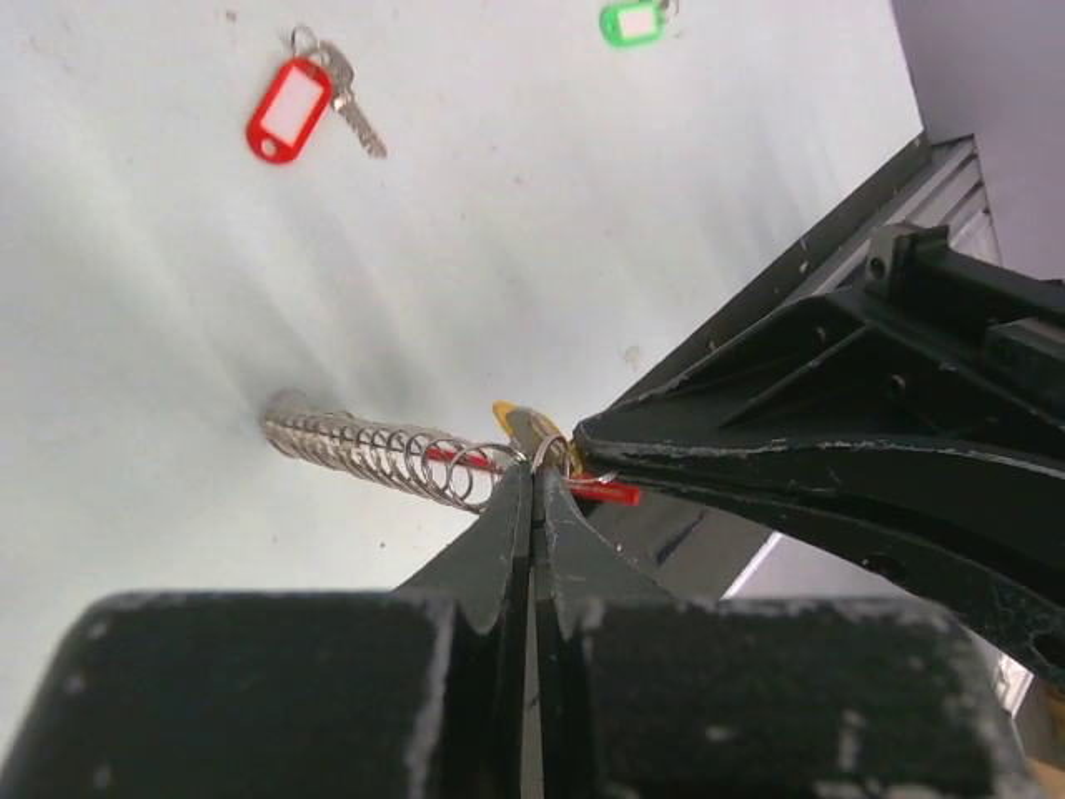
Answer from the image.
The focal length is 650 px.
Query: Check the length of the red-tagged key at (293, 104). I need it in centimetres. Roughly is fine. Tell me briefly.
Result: Roughly 5 centimetres at its longest.
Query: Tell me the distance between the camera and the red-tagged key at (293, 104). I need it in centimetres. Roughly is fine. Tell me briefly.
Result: About 27 centimetres.
